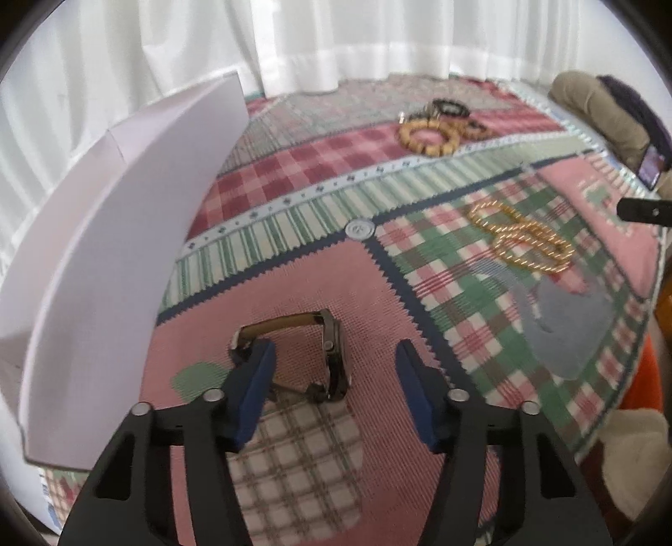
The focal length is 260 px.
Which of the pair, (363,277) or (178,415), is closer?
(178,415)

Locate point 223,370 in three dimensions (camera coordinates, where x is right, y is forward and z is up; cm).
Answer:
(-7.2, 15.2, -6.0)

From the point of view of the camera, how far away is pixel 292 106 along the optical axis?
37.8cm

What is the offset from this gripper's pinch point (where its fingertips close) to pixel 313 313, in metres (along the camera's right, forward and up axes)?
(-0.011, 0.014, 0.015)

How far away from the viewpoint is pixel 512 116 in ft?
1.102

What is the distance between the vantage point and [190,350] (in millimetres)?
160

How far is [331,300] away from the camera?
172mm

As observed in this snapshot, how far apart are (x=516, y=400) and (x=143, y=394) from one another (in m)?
0.256

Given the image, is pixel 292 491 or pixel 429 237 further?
pixel 429 237

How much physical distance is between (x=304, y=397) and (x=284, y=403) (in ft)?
0.041

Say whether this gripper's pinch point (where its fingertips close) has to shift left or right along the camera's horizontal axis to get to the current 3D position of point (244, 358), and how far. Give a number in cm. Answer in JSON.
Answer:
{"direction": "left", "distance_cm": 5.2}

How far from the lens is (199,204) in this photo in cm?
24.4

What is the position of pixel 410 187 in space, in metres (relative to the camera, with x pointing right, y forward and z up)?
(0.072, 0.226, 0.085)

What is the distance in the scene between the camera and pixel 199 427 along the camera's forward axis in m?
0.058

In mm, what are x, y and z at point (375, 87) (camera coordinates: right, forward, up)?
(83, 407, 377)

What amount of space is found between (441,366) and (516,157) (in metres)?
0.298

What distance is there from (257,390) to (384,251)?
0.450 ft

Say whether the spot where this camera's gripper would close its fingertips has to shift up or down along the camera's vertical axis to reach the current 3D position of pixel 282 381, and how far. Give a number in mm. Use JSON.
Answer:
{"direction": "down", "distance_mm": 27}

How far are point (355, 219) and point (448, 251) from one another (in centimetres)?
8.0

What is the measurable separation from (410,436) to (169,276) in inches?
8.73

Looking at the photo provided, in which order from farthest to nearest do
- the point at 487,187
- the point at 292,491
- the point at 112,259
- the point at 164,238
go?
the point at 487,187 → the point at 164,238 → the point at 112,259 → the point at 292,491

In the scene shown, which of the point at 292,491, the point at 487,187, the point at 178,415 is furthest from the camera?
the point at 487,187

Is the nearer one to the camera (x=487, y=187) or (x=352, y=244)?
(x=352, y=244)

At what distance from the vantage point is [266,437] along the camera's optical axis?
0.127m

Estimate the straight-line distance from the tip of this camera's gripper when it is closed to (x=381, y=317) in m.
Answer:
0.045

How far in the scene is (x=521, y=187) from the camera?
0.719ft

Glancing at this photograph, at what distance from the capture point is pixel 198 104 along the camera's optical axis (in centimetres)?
20.9
